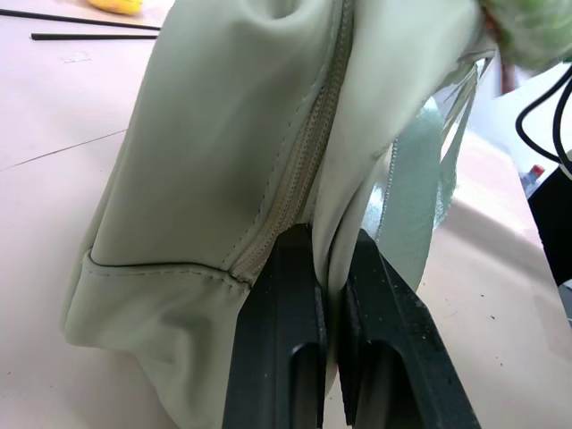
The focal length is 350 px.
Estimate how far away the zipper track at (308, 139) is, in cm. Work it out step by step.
Real size: about 6.8 cm
Edges: (249, 281), (352, 35)
Size in the image = sqrt((352 - 249)^2 + (281 - 35)^2) = 267 px
Distance = focal length * real size / size in the image = 350 * 6.8 / 267 = 8.9 cm
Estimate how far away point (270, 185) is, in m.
0.089
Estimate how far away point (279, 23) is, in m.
0.068
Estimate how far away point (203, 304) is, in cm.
10.5
